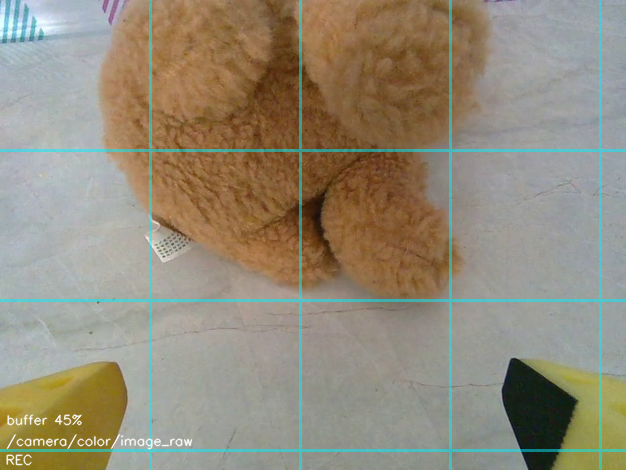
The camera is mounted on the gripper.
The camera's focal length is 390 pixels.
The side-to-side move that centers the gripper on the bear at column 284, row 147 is 11 millimeters left.
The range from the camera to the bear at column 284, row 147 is 144 millimeters.
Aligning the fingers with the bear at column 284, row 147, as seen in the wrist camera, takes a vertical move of 39 millimeters up.
